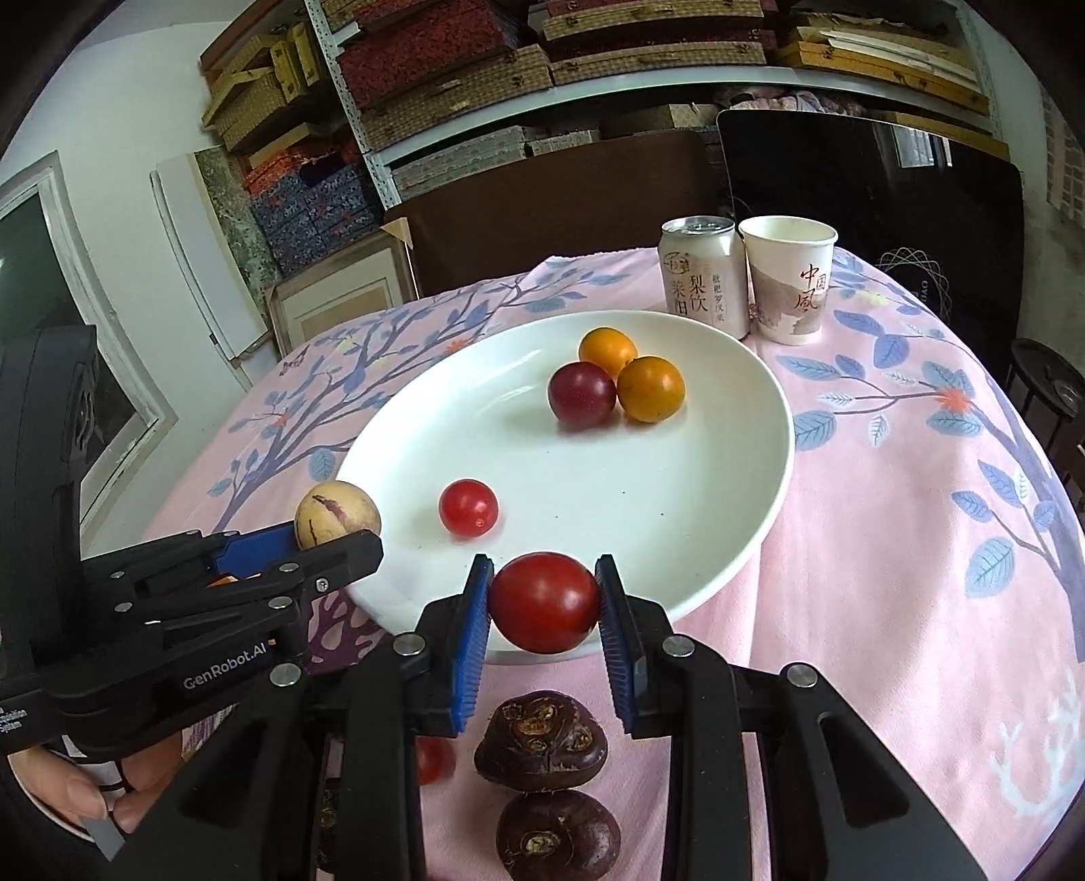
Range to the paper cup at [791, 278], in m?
0.219 meters
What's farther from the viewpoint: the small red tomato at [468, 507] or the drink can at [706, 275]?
The drink can
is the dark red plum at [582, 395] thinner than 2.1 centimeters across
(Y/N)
N
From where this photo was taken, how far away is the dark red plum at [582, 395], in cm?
22.5 centimeters
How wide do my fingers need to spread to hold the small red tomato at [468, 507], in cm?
2.9 centimeters
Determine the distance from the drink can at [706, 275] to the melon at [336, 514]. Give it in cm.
25.6 centimeters
